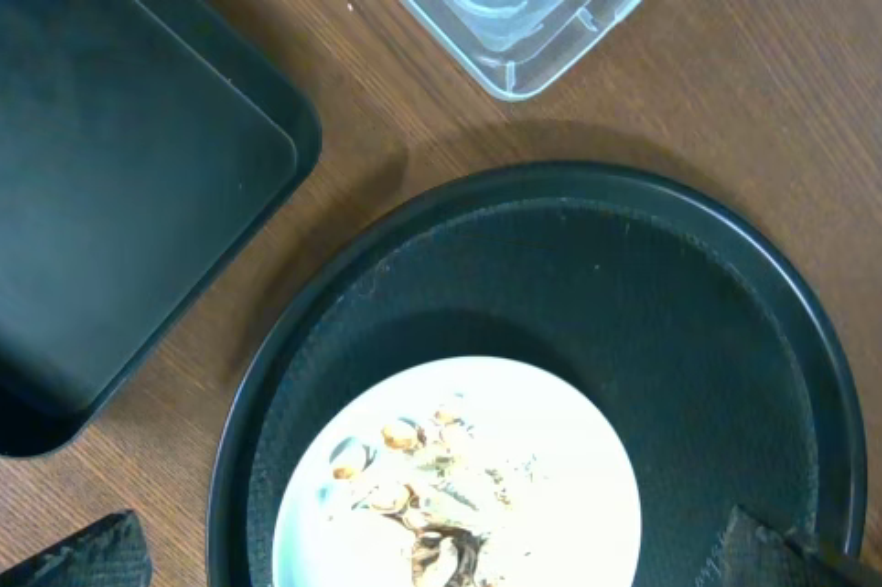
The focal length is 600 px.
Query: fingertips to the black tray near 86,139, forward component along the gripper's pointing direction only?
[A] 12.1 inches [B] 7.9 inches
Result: B
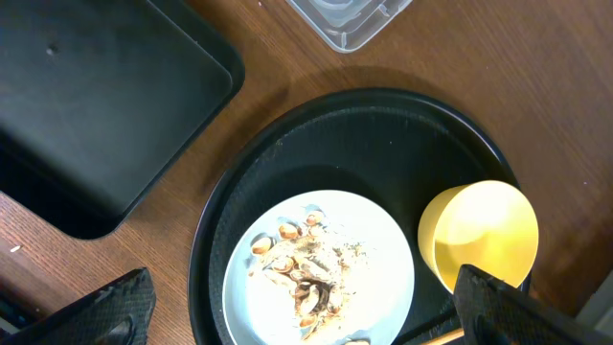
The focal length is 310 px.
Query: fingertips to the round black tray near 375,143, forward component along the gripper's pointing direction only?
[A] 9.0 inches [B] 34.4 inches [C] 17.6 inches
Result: A
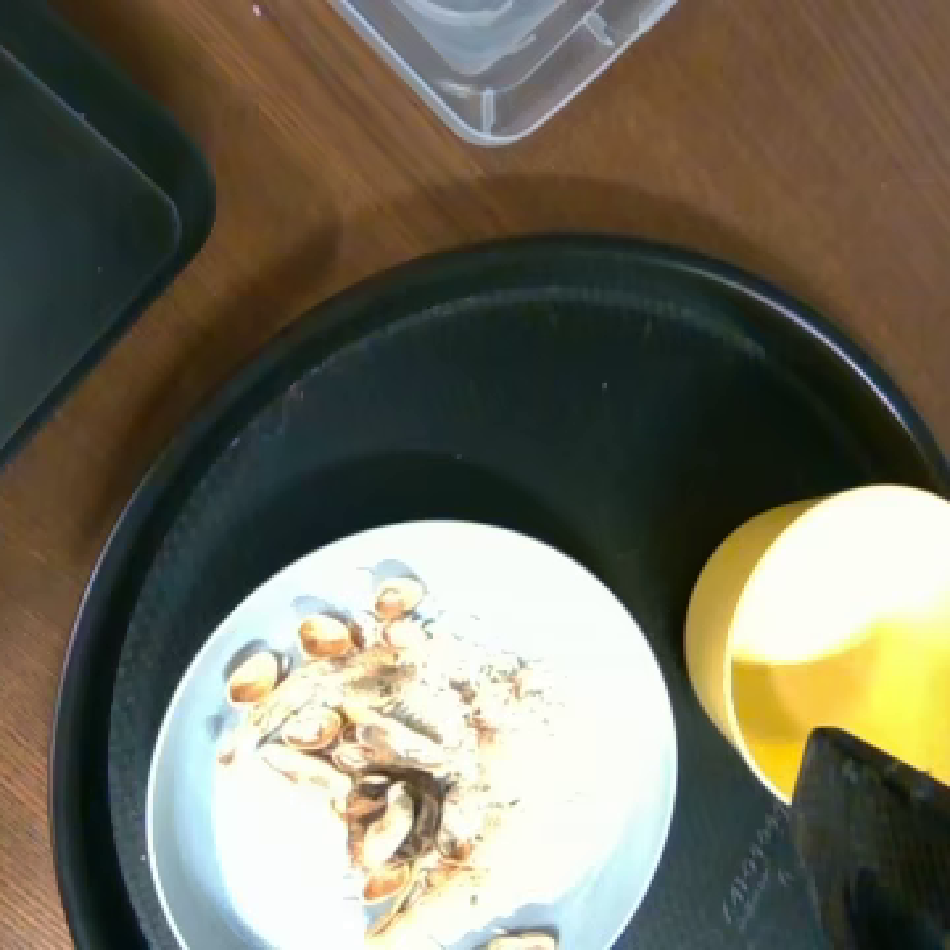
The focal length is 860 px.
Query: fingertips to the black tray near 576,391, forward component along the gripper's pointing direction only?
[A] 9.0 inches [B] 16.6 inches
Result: A
